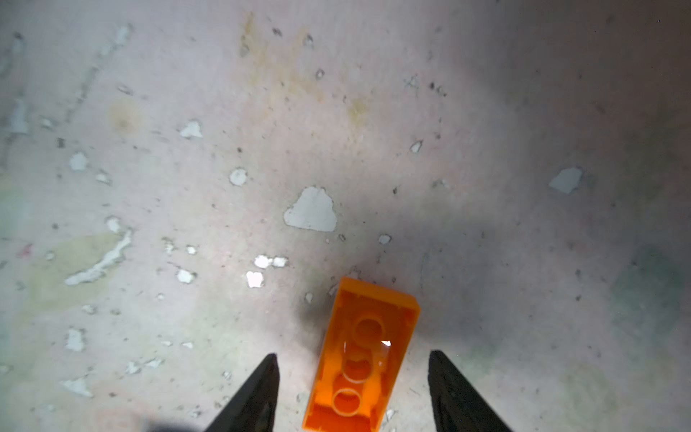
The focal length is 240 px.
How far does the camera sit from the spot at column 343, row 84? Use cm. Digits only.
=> 9.0
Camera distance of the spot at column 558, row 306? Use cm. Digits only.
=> 10.6
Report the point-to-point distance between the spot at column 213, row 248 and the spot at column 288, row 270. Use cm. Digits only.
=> 3.3
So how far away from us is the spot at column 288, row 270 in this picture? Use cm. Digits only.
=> 10.4
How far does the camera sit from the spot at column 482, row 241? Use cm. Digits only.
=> 10.0
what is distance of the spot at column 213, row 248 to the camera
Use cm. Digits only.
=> 10.3
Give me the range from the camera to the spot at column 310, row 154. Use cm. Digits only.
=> 9.5
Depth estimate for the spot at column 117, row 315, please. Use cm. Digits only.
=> 11.0
